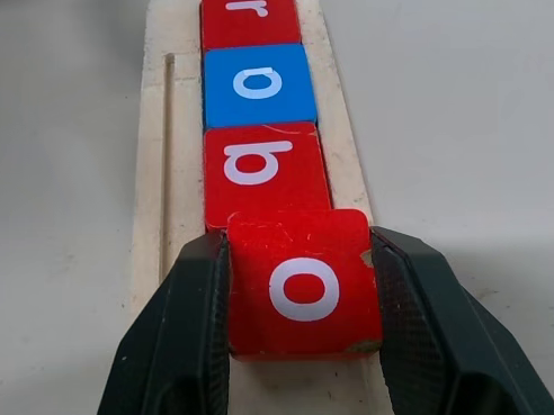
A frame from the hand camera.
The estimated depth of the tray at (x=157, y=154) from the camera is 0.123 m.
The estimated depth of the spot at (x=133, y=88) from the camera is 0.141 m.
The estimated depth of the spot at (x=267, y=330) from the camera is 0.086 m.
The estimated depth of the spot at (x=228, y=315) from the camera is 0.083 m.
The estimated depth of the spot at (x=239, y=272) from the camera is 0.090 m.
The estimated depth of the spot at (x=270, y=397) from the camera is 0.097 m.
